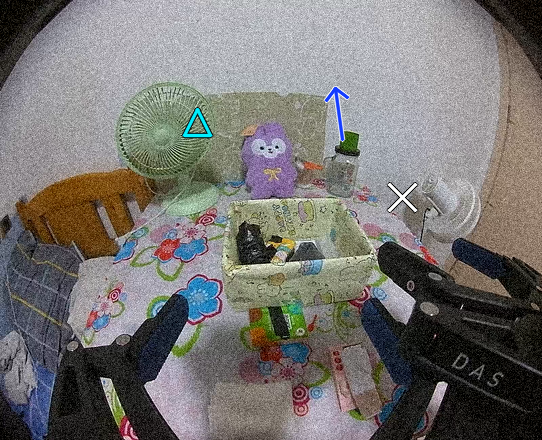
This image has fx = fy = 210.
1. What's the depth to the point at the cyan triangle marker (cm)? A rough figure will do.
34 centimetres
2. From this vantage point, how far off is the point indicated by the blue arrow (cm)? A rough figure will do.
49 centimetres
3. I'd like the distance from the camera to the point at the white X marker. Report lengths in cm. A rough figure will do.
77 centimetres
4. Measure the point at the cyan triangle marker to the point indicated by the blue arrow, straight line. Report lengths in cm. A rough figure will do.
43 centimetres
